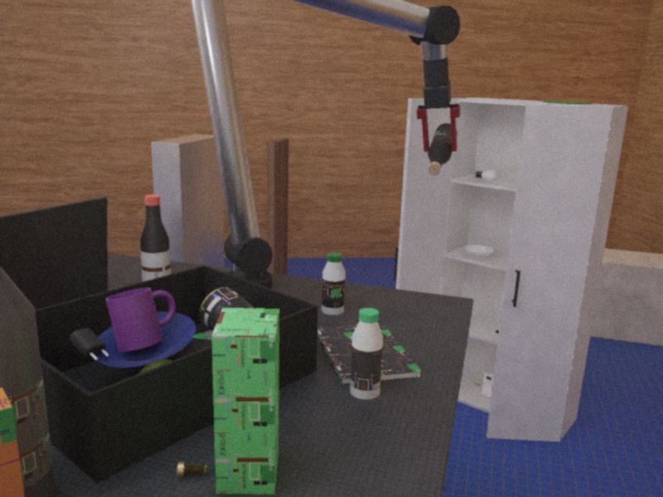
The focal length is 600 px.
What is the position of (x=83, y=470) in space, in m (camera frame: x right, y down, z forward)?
(-0.311, 0.278, 0.749)

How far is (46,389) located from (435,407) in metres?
0.55

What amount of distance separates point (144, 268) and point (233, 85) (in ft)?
1.40

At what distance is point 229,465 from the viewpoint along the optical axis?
707mm

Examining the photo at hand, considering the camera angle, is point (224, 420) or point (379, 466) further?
point (379, 466)

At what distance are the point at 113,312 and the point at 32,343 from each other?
23.2 cm

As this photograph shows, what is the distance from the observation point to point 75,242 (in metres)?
1.22

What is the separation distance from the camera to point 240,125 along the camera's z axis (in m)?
1.26

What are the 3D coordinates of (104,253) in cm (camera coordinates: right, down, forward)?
(-49.1, 1.0, 129.3)

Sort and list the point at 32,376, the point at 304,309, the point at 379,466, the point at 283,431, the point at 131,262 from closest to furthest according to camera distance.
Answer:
the point at 32,376 < the point at 379,466 < the point at 283,431 < the point at 304,309 < the point at 131,262

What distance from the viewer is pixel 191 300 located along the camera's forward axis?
1162mm

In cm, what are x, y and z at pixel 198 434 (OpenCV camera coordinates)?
(-18.6, 26.0, 83.4)

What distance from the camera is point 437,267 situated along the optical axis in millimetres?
2282

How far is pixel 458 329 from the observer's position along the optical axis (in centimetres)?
121.1

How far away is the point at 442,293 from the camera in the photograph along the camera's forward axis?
2.34m

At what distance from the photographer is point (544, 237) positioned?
6.330ft

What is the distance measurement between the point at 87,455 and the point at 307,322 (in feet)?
1.25

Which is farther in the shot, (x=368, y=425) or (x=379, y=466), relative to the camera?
(x=368, y=425)

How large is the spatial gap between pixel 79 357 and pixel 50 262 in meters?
0.27

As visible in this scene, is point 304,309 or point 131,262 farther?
point 131,262

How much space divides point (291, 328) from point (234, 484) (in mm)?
286

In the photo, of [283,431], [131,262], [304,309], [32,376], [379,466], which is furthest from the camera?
[131,262]

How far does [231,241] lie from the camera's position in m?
1.36
